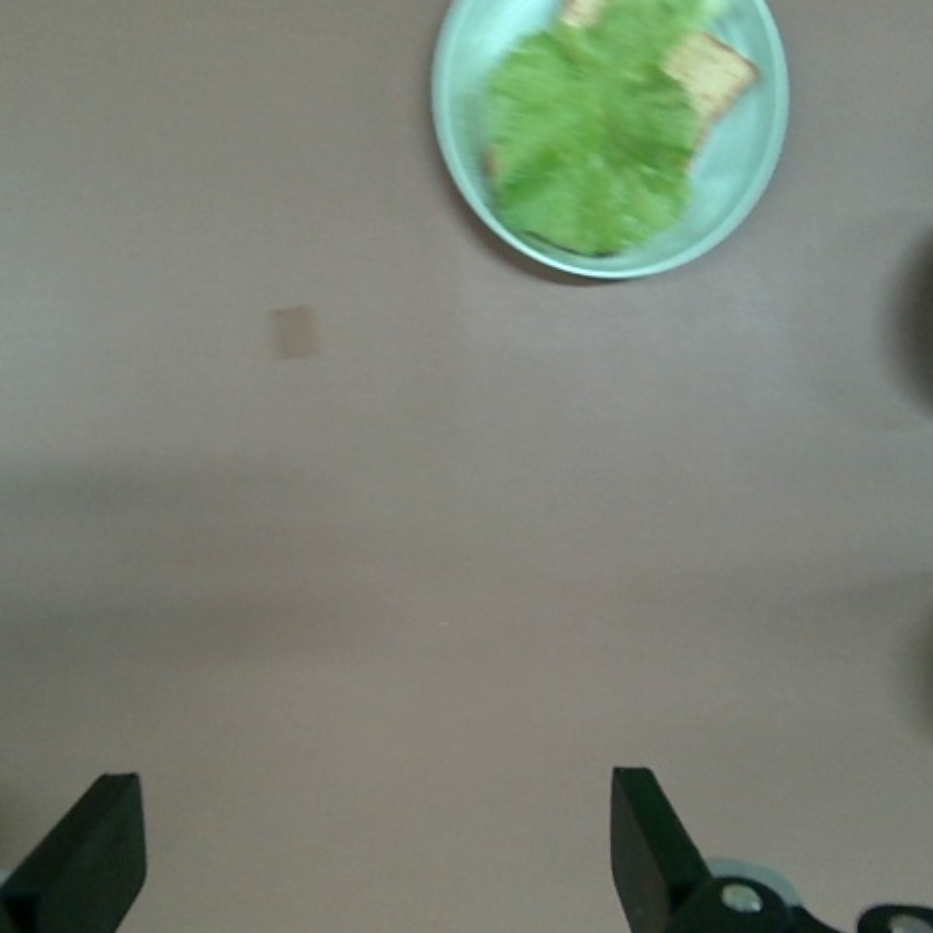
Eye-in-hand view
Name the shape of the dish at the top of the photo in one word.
Round

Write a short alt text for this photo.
Lettuce and bread on a pale green plate, with gripper fingers below

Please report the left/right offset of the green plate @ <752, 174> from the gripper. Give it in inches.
Right 7.7in.

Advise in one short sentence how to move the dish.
Grip it by the rim and keep it level so the food doesn't slide off.

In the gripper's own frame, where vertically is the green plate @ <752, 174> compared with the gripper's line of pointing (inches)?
Up 8.5in.

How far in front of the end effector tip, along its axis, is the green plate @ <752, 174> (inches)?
12.1in.

